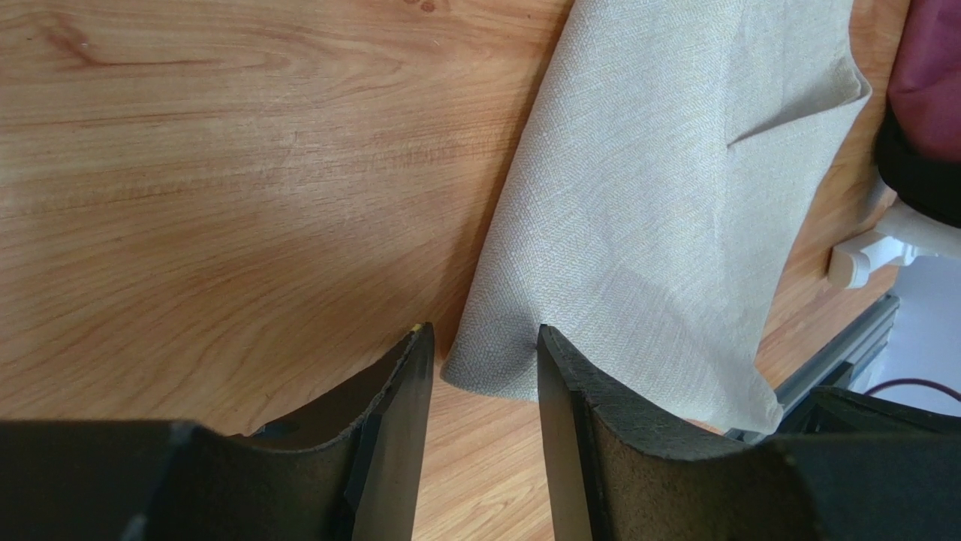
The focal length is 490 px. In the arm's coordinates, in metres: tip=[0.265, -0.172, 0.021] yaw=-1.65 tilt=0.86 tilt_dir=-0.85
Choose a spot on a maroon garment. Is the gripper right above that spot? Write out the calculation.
Maroon garment: at (926, 76)
Going straight down, the gripper lands at: (477, 333)
Error right in the image: about 0.424 m
Error up in the image: about 0.102 m
Image right, in the arm's axes = (cos(yaw), sin(yaw)) = (cos(-1.65), sin(-1.65)) = (-0.079, -0.997)
Image up, in the arm's axes = (-sin(yaw), cos(yaw)) = (0.997, -0.079)
Move = error right * image right + error up * image up = 0.424 * (-0.079, -0.997) + 0.102 * (0.997, -0.079) = (0.068, -0.431) m
Target = tip + move = (0.265, -0.172) + (0.068, -0.431) = (0.333, -0.603) m
Distance to move = sqrt(0.068^2 + (-0.431)^2) = 0.436 m
Lined up (within 0.02 m)? 0.436 >= 0.02, so no
